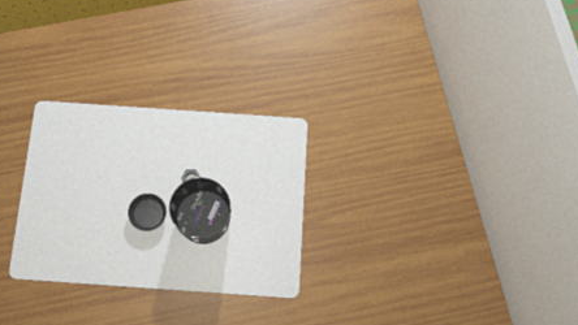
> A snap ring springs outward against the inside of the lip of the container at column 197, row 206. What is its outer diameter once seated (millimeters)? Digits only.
101
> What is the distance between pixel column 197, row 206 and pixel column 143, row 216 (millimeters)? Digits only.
98
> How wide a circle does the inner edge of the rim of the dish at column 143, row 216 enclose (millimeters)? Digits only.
67
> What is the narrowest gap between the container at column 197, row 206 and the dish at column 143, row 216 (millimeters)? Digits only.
15
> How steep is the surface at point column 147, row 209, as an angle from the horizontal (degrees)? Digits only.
0
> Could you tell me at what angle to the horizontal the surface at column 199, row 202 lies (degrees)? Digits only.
0
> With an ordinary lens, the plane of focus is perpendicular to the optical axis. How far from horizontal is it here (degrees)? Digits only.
16
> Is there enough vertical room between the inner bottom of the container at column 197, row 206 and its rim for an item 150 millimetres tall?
no
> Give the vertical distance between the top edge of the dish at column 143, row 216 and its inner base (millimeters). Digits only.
15
